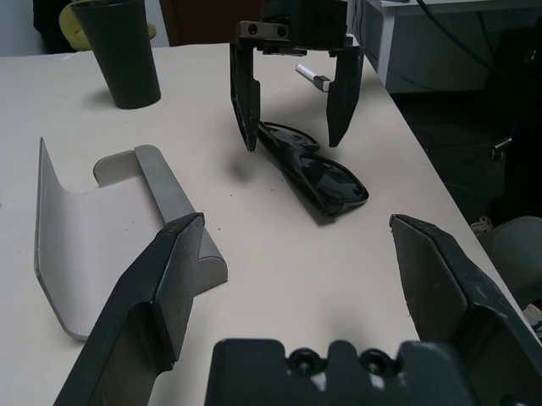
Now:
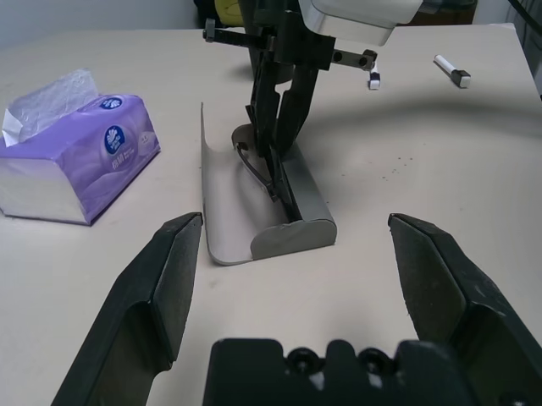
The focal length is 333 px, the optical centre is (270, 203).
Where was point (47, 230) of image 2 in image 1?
out of view
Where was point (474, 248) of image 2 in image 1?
[370, 248]
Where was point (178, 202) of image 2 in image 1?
[27, 268]
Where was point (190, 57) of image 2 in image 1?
[33, 85]
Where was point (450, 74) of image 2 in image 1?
[312, 80]
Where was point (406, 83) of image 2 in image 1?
[275, 92]
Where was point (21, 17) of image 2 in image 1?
out of view
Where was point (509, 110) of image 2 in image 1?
[369, 108]
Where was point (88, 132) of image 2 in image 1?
out of view
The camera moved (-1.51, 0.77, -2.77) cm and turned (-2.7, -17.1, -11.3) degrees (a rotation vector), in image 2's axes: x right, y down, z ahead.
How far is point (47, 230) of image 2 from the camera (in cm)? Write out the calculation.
Match in image 1: out of view, so can't triangulate
Depth by eye ≈ 27.4 cm
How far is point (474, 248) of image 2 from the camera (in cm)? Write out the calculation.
Match in image 1: (370, 248)
Lens distortion: small
Without the rotation = (370, 248) rotated by (2.7, 17.1, 11.3) degrees = (479, 269)
Parallax in y = 269 − 248 = 21 px
Pixels from centre = 269 − 203 = 66 px
Depth = (focal length × move down − pixels from centre × move ahead) ÷ parallax = (333 × 0.77 − 66 × (-2.77)) ÷ 21 = (256.41 − (-182.82)) ÷ 21 = 439.23 ÷ 21 = 20.9 cm
